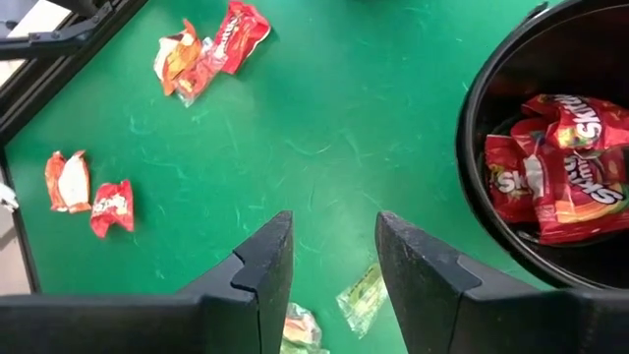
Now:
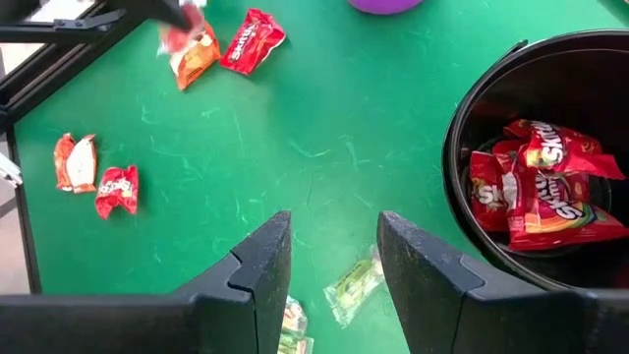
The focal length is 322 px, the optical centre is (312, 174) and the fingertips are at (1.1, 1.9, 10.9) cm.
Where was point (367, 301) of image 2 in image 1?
[383, 307]
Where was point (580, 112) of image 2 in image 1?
[608, 79]
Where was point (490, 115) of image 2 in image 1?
[506, 92]
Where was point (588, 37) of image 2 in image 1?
out of view
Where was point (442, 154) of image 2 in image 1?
[455, 141]
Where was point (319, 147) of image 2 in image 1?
[319, 144]
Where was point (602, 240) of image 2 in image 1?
out of view
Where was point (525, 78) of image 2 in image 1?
[544, 47]
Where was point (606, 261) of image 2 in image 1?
out of view
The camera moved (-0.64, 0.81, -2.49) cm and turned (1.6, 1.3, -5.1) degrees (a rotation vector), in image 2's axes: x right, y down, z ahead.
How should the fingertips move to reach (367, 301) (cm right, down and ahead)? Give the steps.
In image 1: (383, 307)
Lens distortion: small
Corrected for the turn = (383, 307) rotated by (-1.6, -1.3, 5.1) degrees = (364, 323)
Shift in y = 323 - 301 = 22 px
Pixels from centre = 323 - 174 = 149 px
Depth = (focal length × move down - pixels from centre × move ahead) / shift = (322 × 0.81 - 149 × (-2.49)) / 22 = (260.82 - (-371.01)) / 22 = 631.83 / 22 = 28.7 cm
Right of the camera = (x - centre x) × depth / focal length = (367 - 312) × 28.7 / 322 = 4.9 cm
Down from the camera = (y - centre y) × depth / focal length = (301 - 174) × 28.7 / 322 = 11.3 cm
From the fingertips = (right, down, depth) - fingertips = (4.9, 11.3, 28.7) - (1.1, 1.9, 10.9) = (3.8, 9.4, 17.8) cm
Between the fingers? no
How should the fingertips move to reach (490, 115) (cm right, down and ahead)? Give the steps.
In image 1: (506, 92)
Lens distortion: small
Corrected for the turn = (506, 92) rotated by (-1.6, -1.3, 5.1) degrees = (501, 119)
Shift in x = 501 - 490 = 11 px
Pixels from centre = 501 - 312 = 189 px
Depth = (focal length × move right - pixels from centre × move ahead) / shift = (322 × (-0.64) - 189 × (-2.49)) / 11 = (-206.08 - (-470.61)) / 11 = 264.53 / 11 = 24.0 cm
Right of the camera ≈ 13.4 cm
Down from the camera ≈ -4.5 cm
From the fingertips = (right, down, depth) - fingertips = (13.4, -4.5, 24.0) - (1.1, 1.9, 10.9) = (12.3, -6.4, 13.1) cm
Between the fingers? no
